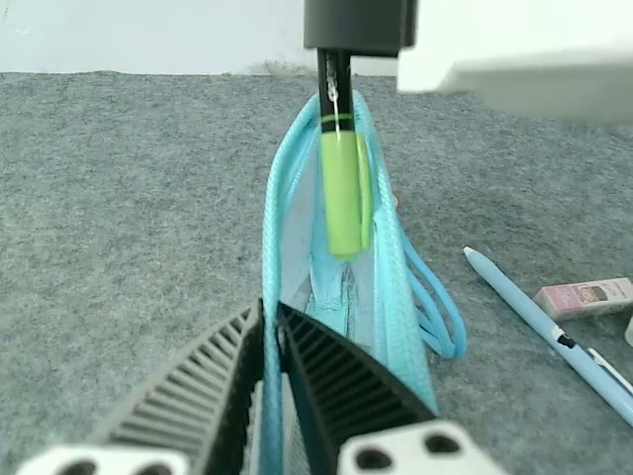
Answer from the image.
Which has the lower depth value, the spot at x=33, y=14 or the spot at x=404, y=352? I'd say the spot at x=404, y=352.
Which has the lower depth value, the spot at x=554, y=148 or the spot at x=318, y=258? I'd say the spot at x=318, y=258.
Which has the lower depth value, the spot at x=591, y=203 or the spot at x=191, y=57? I'd say the spot at x=591, y=203.
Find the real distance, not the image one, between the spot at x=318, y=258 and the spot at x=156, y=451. 0.110 metres or so.
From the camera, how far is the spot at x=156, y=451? 0.073 metres from the camera.
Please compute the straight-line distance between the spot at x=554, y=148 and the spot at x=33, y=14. I get 0.624 metres.
